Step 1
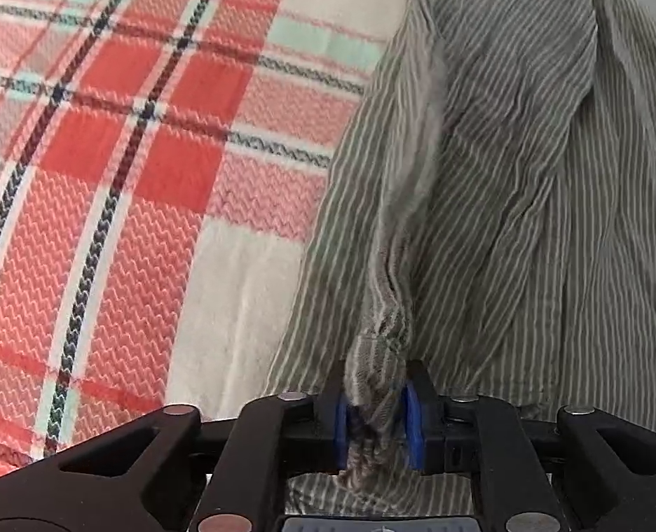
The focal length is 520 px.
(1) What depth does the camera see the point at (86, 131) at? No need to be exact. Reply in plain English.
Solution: Estimated at 22 centimeters.
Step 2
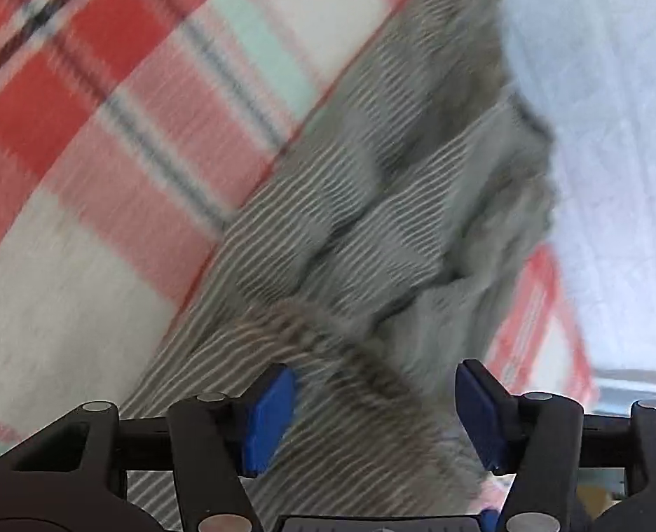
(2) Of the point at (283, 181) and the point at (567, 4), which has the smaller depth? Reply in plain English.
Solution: The closer one is the point at (283, 181).
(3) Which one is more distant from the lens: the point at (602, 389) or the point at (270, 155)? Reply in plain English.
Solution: That's the point at (602, 389).
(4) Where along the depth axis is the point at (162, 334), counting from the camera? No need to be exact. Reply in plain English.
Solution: 21 centimeters, roughly.
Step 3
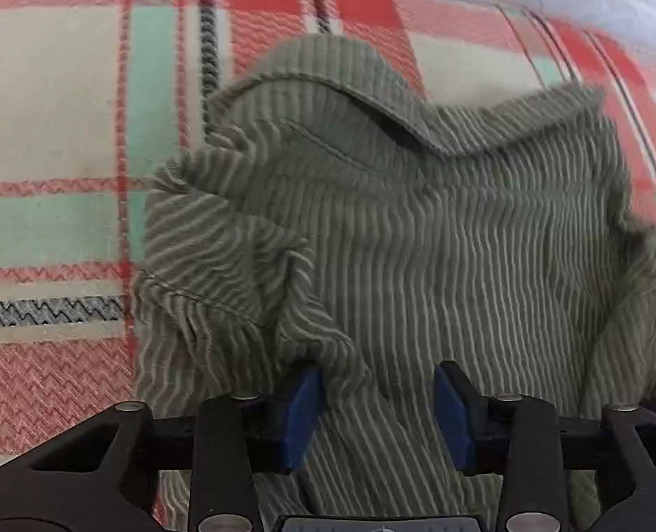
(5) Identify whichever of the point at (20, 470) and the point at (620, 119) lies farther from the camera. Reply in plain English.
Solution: The point at (620, 119), I'd say.
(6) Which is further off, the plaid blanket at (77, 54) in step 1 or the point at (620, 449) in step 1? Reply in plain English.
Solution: Farther: the plaid blanket at (77, 54) in step 1
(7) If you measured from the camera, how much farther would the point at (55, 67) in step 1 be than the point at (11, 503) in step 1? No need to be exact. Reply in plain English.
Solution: Roughly 17 centimeters farther from the camera.
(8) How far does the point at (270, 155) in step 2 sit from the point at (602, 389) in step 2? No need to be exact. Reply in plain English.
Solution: Roughly 73 centimeters.
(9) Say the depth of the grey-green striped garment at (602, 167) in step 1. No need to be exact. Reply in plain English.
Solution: About 23 centimeters.
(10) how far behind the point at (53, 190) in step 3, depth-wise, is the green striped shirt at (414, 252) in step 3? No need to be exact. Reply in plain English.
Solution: Around 3 centimeters deeper.
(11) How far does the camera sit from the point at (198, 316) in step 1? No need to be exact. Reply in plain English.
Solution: Roughly 20 centimeters.
